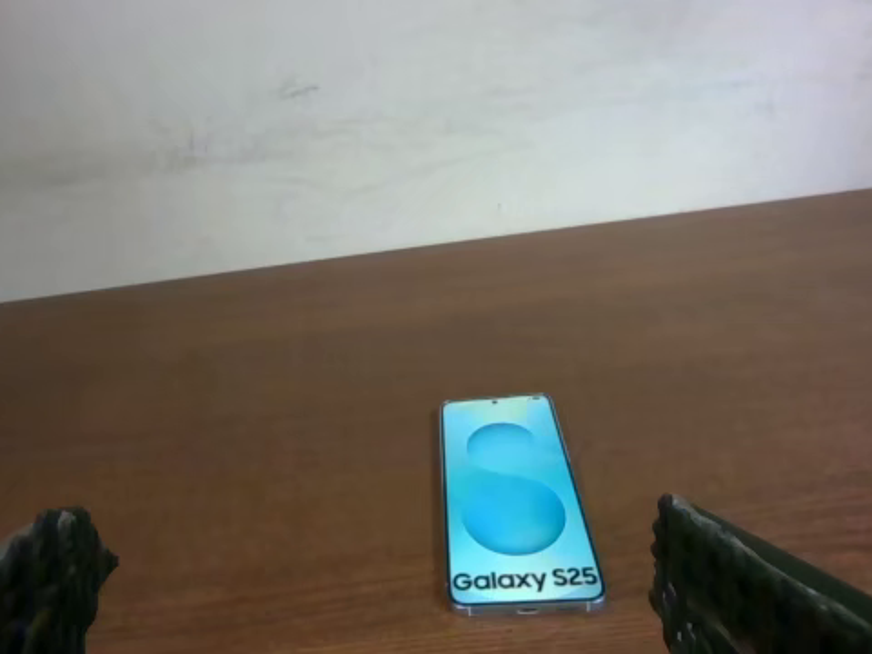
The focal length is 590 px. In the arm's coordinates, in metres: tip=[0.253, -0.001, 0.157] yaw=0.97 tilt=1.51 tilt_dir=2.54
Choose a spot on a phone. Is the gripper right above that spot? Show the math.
Phone: at (524, 571)
Spot straight below the gripper: below the picture
Gap right in the picture: about 0.048 m
Gap up in the picture: about 0.113 m
Picture right, in the arm's axes = (cos(yaw), sin(yaw)) = (cos(0.97), sin(0.97)) = (0.565, 0.825)
Picture up, in the arm's axes = (-sin(yaw), cos(yaw)) = (-0.825, 0.565)
Move = gap right * picture right + gap up * picture up = 0.048 * (0.565, 0.825) + 0.113 * (-0.825, 0.565) = (-0.066, 0.103) m
New position = tip + move = (0.253, -0.001) + (-0.066, 0.103) = (0.187, 0.102) m
Length of the move = sqrt((-0.066)^2 + 0.103^2) = 0.122 m
Lined up (within 0.02 m)? 0.122 >= 0.02, so no
